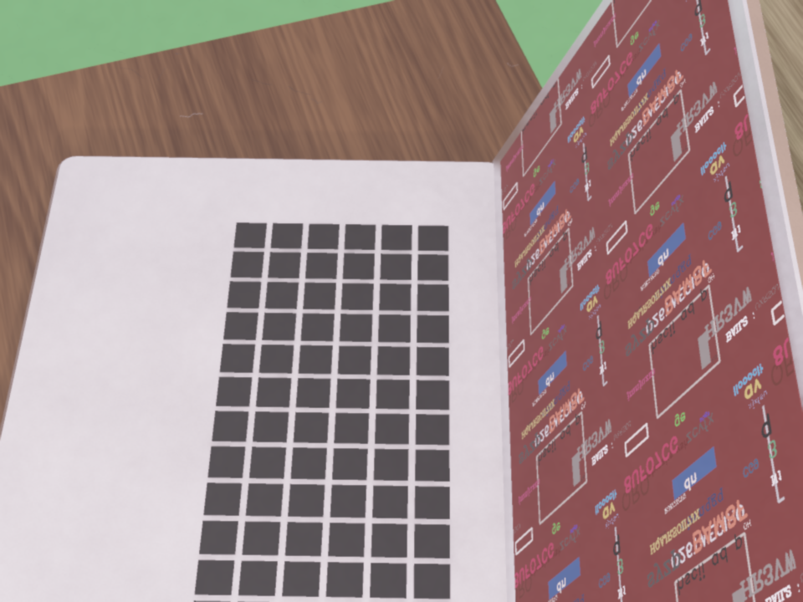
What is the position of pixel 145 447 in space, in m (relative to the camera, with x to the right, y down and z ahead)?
(-0.119, 0.068, 0.620)

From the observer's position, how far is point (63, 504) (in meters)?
0.603

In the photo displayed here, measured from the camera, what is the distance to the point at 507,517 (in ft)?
1.957

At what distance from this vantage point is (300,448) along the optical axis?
0.619 m

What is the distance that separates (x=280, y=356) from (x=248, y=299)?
38 mm

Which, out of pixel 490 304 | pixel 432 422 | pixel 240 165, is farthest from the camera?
pixel 240 165

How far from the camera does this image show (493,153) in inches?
29.21

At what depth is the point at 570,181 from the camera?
0.615 meters

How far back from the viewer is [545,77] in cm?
198.0

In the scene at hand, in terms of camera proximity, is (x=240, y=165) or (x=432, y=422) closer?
(x=432, y=422)

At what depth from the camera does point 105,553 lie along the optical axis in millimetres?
589

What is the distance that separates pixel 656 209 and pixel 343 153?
0.257m

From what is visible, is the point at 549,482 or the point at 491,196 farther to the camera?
the point at 491,196

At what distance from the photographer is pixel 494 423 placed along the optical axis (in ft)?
2.059

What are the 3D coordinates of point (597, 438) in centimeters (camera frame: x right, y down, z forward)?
(7.8, 5.5, 53.0)

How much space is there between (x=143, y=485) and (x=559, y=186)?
0.237 m

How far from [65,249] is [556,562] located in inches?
12.14

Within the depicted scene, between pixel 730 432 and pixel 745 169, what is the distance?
9.6cm

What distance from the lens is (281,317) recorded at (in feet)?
2.169

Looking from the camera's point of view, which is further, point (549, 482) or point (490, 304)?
point (490, 304)

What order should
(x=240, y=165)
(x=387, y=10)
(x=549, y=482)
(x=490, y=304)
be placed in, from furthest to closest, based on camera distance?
(x=387, y=10), (x=240, y=165), (x=490, y=304), (x=549, y=482)

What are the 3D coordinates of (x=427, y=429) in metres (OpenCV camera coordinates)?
(0.012, 0.060, 0.625)

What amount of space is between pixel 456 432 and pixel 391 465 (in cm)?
3.5
